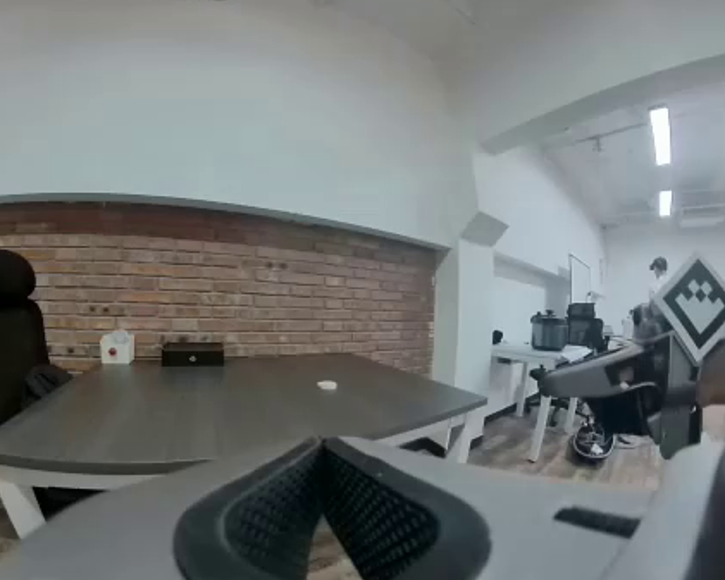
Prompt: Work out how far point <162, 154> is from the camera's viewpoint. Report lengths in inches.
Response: 32.4 in.

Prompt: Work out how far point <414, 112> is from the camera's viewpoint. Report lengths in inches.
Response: 65.6 in.

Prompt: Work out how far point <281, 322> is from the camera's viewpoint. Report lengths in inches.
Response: 47.7 in.

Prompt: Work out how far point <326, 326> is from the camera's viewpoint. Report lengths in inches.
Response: 53.1 in.

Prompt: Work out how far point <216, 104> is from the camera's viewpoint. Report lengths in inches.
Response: 37.4 in.

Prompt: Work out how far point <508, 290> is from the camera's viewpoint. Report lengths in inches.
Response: 99.7 in.

